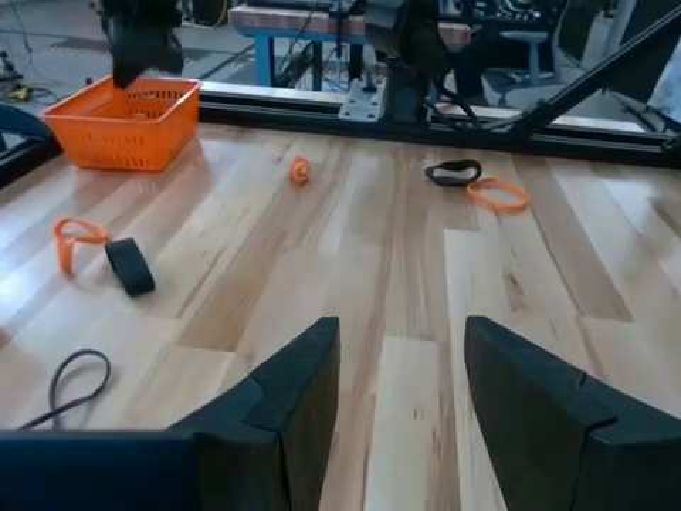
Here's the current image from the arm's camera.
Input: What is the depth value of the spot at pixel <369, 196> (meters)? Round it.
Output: I'd say 0.45 m.
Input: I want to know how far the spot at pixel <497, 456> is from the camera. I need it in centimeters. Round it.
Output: I'd say 9 cm.
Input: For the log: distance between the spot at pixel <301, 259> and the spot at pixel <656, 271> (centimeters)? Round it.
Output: About 29 cm, straight-line.
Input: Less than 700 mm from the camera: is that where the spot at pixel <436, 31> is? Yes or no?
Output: yes
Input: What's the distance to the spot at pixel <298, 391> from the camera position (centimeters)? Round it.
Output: I'd estimate 7 cm.
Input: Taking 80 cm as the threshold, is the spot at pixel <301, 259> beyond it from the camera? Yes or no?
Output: no
